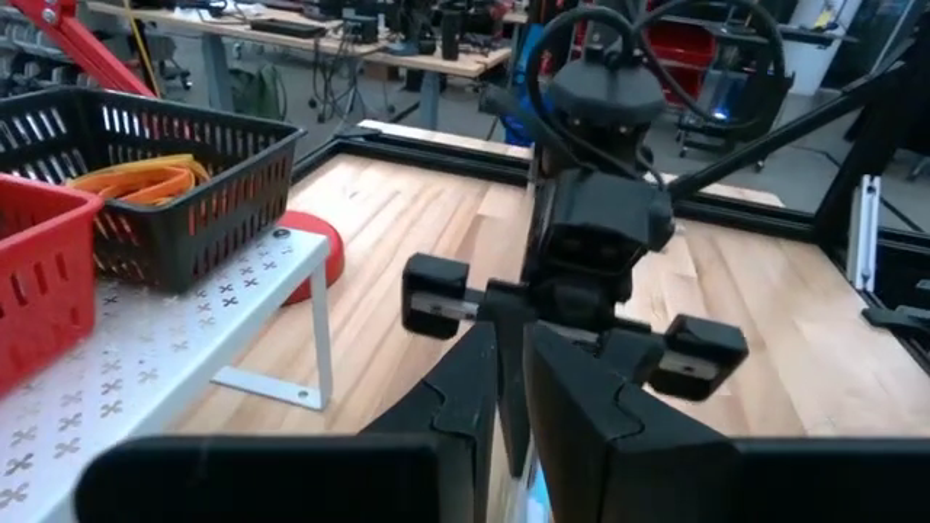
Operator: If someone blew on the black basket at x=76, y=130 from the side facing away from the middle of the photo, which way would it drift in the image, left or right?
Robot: right
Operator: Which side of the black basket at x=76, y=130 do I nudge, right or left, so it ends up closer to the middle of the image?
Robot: left
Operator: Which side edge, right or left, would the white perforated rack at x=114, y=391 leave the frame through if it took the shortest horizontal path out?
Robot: left
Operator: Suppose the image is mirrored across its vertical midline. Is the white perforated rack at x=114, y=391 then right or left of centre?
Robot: right
